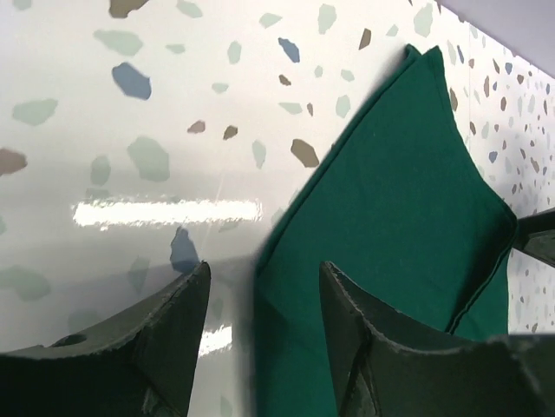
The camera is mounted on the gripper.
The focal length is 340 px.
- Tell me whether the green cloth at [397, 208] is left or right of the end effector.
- right
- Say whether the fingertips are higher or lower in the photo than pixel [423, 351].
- higher
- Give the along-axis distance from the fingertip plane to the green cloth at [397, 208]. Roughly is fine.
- 3 inches
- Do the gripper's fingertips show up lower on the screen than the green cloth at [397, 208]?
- yes
